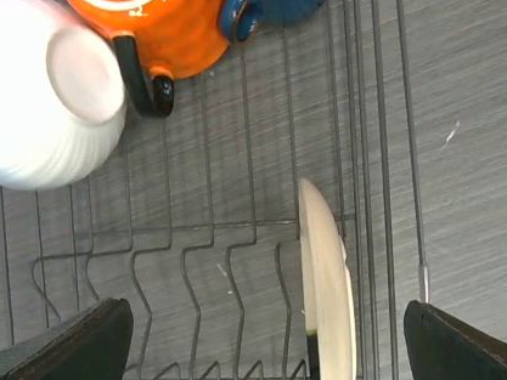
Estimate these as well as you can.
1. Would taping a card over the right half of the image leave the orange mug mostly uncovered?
yes
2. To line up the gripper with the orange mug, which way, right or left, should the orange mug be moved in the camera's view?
right
